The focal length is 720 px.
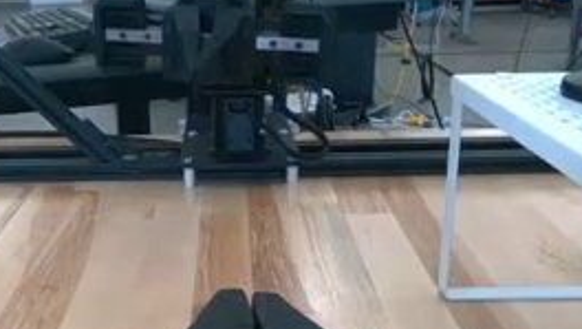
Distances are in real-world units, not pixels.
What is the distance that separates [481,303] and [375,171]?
0.925 feet

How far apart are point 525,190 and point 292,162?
22.8 centimetres

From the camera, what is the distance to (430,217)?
669mm

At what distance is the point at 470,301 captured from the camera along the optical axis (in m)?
0.517

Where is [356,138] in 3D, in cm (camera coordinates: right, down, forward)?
(7.0, -2.9, 84.8)

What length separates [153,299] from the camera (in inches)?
19.83

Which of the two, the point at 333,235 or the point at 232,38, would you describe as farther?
the point at 333,235

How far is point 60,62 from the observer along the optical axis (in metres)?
1.048

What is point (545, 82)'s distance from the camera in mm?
460

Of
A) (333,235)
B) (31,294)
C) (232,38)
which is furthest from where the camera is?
(333,235)

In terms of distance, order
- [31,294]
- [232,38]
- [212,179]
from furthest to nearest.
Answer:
[212,179]
[232,38]
[31,294]

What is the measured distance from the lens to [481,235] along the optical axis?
63.2 cm

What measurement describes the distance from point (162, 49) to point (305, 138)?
0.276 metres

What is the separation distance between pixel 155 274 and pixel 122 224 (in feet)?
0.367

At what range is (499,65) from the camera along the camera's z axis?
436.9cm

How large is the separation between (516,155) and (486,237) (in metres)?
0.197

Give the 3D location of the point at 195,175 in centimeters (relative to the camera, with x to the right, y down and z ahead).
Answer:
(-10.2, 1.2, 75.1)

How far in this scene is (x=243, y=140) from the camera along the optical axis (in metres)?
0.753

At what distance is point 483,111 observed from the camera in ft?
1.409

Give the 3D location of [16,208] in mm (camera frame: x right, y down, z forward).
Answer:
(-266, 42, 667)

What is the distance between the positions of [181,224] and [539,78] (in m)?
0.316

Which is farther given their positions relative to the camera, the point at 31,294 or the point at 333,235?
the point at 333,235
